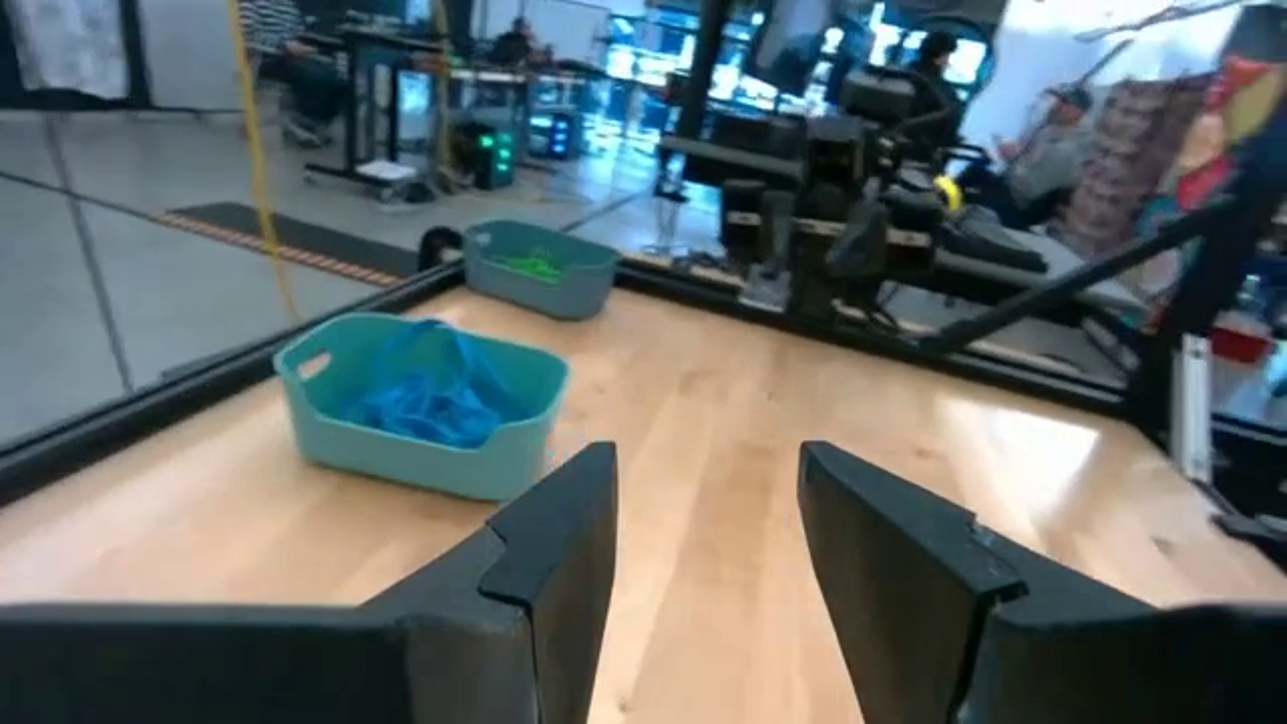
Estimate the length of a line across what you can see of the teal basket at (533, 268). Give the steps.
Physical span ≈ 15.3 cm
Opposite edges: (465, 248), (609, 290)
Apparent span = √((609 - 465)² + (290 - 248)²) = 150 px
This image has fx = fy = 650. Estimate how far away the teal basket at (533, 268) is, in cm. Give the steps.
Depth = focal length · physical span / apparent span = 650 · 15.3 / 150 = 66.3 cm
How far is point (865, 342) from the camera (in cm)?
73.2
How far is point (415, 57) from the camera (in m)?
4.428
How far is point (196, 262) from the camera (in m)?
2.800
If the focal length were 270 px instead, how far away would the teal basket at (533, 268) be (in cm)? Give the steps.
Depth = focal length · physical span / apparent span = 270 · 15.3 / 150 = 27.5 cm
